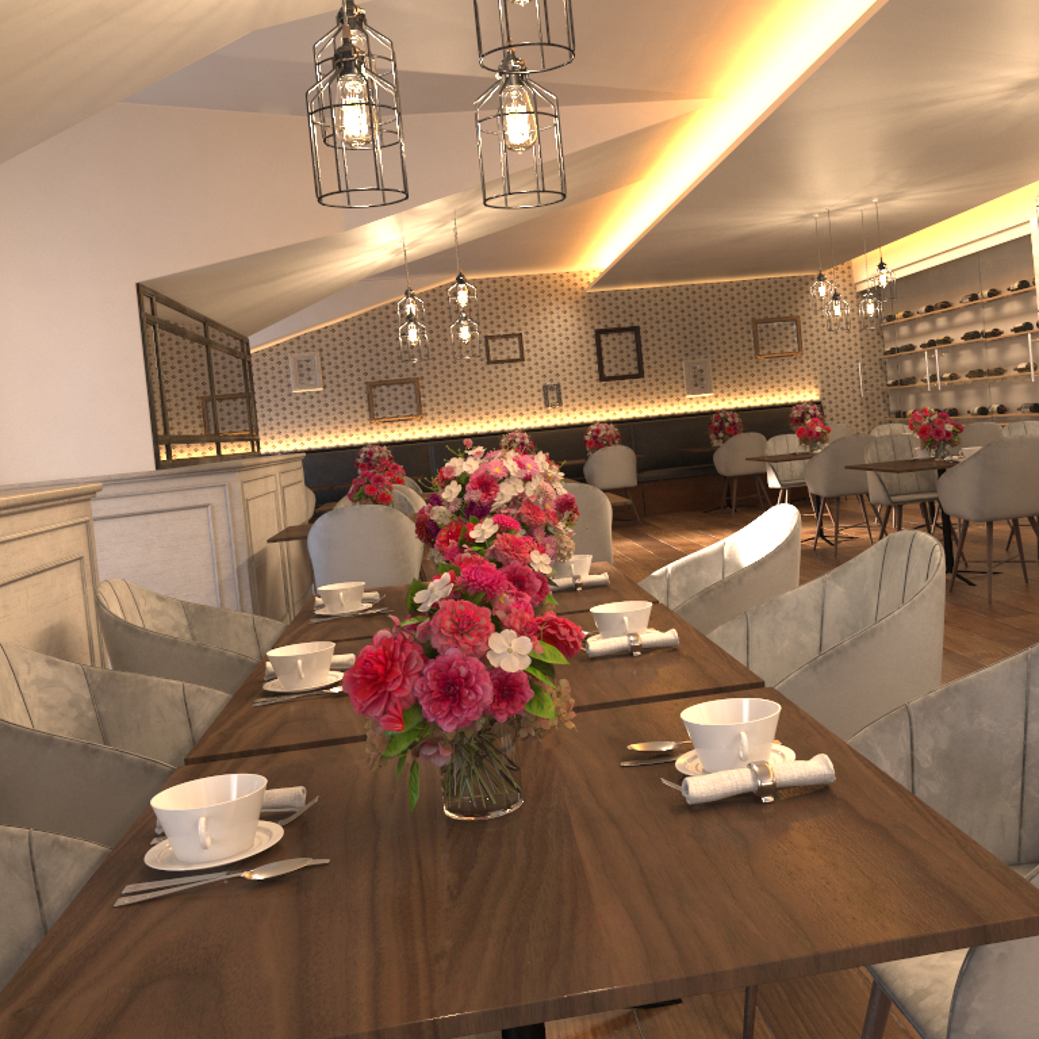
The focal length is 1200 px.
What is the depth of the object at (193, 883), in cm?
123.0
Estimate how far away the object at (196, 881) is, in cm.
126.6
